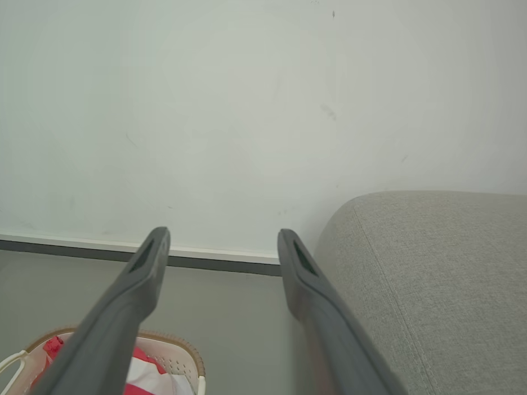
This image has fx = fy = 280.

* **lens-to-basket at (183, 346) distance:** 39.9 cm
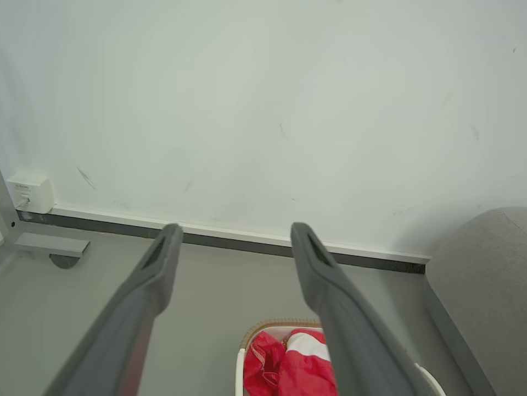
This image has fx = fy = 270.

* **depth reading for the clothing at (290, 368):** 39.6 cm
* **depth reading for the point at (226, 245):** 77.7 cm
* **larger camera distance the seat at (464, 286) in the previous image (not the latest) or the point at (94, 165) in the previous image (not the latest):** the point at (94, 165) in the previous image (not the latest)
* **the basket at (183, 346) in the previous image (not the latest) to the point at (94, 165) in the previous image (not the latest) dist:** 47.8 cm
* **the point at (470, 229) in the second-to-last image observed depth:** 35.1 cm
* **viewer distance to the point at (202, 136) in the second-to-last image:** 58.4 cm
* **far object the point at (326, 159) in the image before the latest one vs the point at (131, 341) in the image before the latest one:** the point at (326, 159) in the image before the latest one
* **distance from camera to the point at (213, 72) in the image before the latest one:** 52.8 cm
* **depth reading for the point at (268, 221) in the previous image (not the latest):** 67.9 cm
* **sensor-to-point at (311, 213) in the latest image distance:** 73.8 cm
